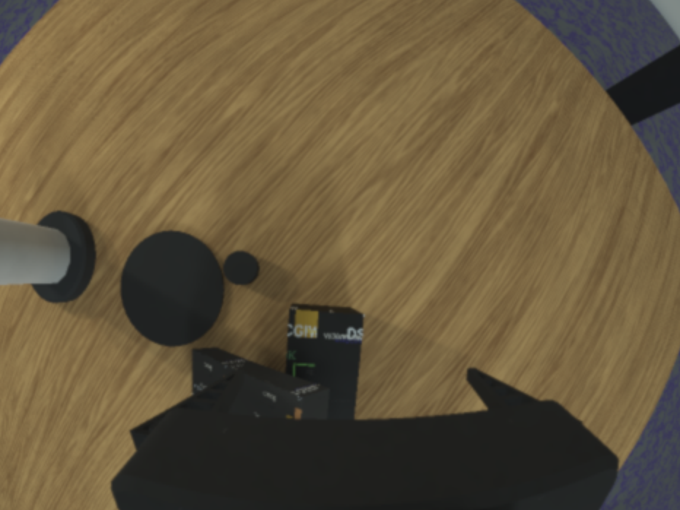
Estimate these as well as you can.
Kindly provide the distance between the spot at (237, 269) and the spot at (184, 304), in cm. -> 6 centimetres.
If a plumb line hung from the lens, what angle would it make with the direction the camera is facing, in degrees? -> 8°.
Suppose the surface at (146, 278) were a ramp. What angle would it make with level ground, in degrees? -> 0°.
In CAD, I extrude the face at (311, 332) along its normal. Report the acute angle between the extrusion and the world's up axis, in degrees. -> 0°.
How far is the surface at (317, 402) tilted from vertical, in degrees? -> 43°.
